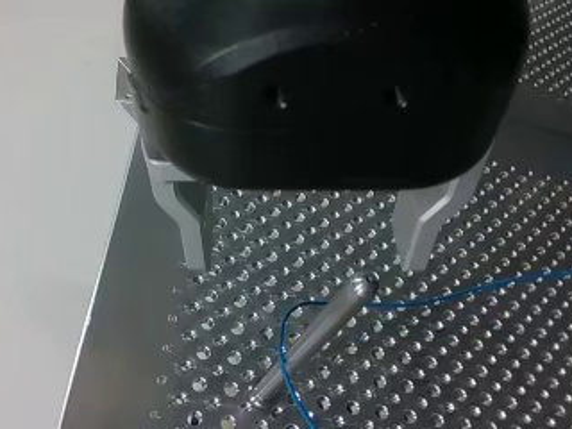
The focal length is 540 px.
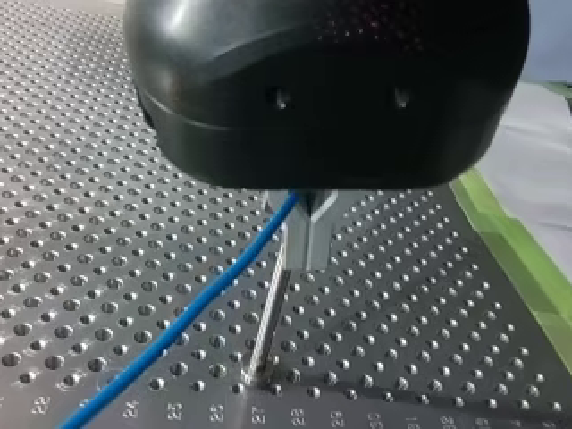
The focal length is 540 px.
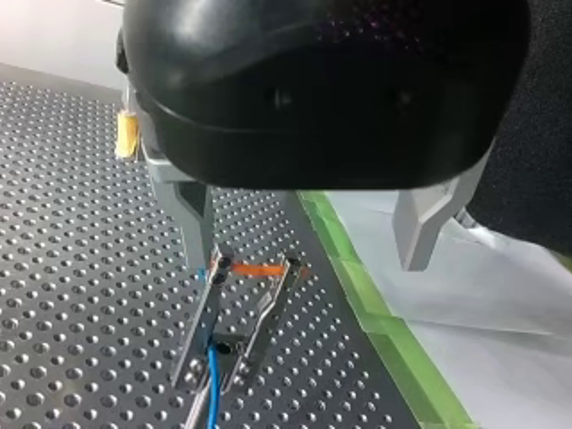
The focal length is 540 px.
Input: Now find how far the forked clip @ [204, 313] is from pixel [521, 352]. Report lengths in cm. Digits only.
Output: 43.8
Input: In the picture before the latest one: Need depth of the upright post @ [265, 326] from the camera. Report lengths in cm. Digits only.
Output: 26.0
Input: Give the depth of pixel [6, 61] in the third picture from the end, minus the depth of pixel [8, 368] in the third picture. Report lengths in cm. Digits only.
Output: 13.7
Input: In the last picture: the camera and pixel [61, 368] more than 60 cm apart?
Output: no
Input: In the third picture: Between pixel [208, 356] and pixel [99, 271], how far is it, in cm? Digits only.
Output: 24.2
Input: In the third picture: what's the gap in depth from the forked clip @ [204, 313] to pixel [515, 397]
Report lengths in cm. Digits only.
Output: 27.1
